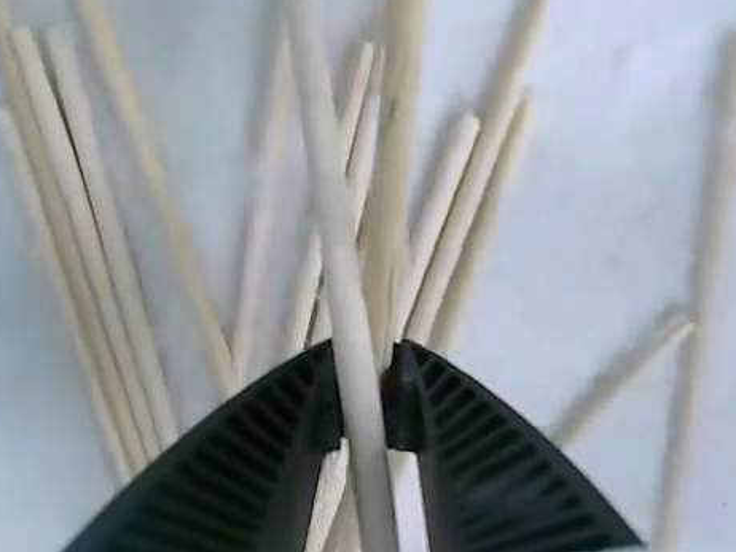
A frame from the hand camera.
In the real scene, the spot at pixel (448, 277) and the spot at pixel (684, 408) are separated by 3.0 in, point to point.
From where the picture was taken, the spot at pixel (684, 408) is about 7.7 in away.
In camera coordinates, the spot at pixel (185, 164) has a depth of 6.9 in.
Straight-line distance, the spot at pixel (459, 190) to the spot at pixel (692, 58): 2.4 in.
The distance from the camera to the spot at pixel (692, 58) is 6.3 in.
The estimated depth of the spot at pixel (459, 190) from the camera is 6.8 in.
